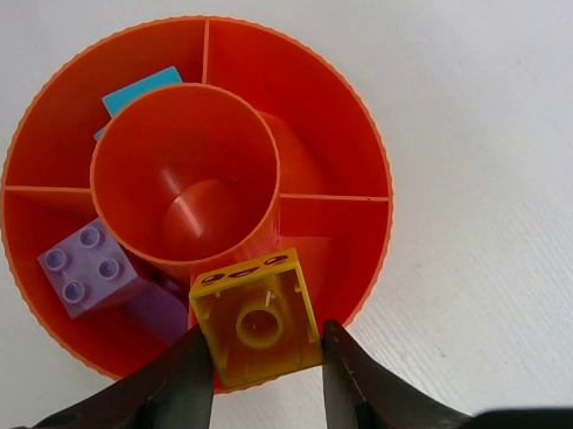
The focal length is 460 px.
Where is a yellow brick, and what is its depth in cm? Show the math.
Location: (258, 315)
Edges: (205, 337), (311, 305)
Size in the image = √((311 − 205)² + (337 − 305)²) = 111 px
Physical size ≈ 3.0 cm
Distance from the camera = focal length × physical size ÷ size in the image = 460 × 3.0 ÷ 111 = 12.4 cm
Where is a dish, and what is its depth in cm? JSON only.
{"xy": [368, 140], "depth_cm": 18.0}
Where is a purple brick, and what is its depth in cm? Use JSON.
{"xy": [88, 268], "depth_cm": 18.5}
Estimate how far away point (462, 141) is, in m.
0.281
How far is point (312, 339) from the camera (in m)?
0.126
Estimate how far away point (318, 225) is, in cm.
22.0
